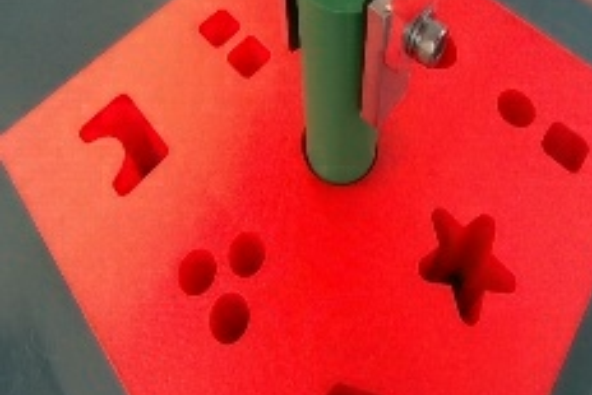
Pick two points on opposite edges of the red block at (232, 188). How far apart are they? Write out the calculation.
Actual span: about 24.4 cm
Edges: (40, 107), (573, 333)
Span in pixels = sqrt((573 - 40)^2 + (333 - 107)^2) = 579 px
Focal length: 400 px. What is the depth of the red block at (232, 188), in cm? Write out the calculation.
Distance from the camera = focal length * actual span / span in pixels = 400 * 24.4 / 579 = 16.9 cm
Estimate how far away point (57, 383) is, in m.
0.18
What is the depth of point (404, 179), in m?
0.17
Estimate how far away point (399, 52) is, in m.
0.12
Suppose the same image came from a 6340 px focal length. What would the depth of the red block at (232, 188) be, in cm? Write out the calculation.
Distance from the camera = focal length * actual span / span in pixels = 6340 * 24.4 / 579 = 267.2 cm
